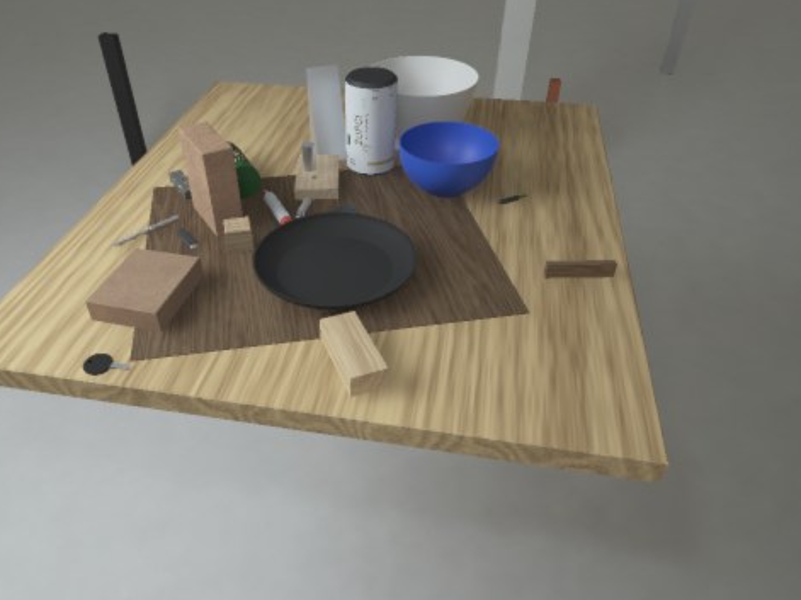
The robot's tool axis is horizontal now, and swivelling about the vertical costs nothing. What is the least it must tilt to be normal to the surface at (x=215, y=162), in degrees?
1°
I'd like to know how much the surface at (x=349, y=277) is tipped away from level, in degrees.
0°
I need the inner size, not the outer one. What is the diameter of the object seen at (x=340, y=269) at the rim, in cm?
17.1 centimeters
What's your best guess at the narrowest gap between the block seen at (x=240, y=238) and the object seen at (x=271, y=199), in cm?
3.7 centimeters
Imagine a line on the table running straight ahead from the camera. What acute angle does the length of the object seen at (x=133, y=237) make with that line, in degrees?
41°
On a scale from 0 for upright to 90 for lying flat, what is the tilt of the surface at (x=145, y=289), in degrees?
90°
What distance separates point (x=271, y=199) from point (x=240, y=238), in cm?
9.8 centimeters
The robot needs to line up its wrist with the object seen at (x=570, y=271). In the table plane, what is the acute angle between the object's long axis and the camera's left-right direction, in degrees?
4°
